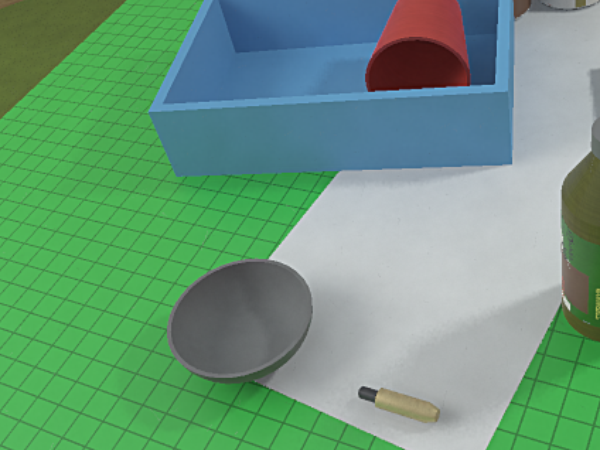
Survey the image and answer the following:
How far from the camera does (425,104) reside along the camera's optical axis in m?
0.646

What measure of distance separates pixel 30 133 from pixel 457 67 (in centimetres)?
44.2

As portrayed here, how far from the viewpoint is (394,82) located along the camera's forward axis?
749 mm

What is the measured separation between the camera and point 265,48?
871mm

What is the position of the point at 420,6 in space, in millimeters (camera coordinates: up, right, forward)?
(190, 105, 714)

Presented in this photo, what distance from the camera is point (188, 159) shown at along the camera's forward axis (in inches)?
29.14

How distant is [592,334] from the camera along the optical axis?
538mm

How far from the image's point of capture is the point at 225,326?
2.019 feet

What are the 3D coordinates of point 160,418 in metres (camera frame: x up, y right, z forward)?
(-0.133, -0.096, 0.577)

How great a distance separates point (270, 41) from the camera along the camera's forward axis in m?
0.863

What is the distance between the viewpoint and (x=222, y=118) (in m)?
0.697

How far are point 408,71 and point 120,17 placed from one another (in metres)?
0.410

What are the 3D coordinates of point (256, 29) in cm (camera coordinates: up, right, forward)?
(20.3, -4.5, 85.4)

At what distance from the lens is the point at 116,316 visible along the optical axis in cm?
65.4
